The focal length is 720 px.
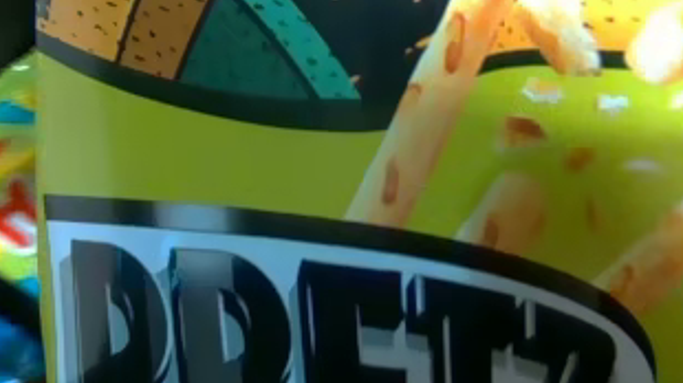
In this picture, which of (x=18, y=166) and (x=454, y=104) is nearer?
(x=454, y=104)

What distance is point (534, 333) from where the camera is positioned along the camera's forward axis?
0.218ft

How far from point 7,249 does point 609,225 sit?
7.73 inches

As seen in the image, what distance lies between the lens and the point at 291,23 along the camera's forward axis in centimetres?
6.6

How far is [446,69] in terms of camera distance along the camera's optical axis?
0.065m

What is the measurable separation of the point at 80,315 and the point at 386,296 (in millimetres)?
29

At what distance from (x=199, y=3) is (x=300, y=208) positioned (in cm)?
2.2

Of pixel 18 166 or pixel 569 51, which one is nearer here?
pixel 569 51

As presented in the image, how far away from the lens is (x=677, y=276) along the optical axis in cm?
6.6

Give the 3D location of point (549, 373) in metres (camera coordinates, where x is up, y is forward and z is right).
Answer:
(-0.017, 0.067, 0.019)

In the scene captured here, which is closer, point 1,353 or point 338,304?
point 338,304

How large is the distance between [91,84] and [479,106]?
0.037m

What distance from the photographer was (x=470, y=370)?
67mm

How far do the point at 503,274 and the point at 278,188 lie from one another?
0.073 ft

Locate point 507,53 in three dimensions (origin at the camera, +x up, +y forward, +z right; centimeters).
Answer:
(1.3, 6.5, 1.5)

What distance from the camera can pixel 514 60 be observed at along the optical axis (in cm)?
6.5

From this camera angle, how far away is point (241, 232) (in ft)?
0.221

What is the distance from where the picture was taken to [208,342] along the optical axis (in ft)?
0.224

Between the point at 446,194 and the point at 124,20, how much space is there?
3.5 centimetres

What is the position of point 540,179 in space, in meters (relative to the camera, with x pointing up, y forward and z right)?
(0.001, 0.066, 0.018)

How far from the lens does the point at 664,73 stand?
0.064 m
